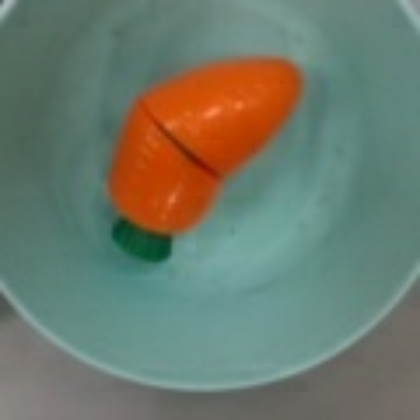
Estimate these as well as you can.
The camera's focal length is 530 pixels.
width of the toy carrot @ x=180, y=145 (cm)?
3.3 centimetres

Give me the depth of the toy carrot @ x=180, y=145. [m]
0.148 metres

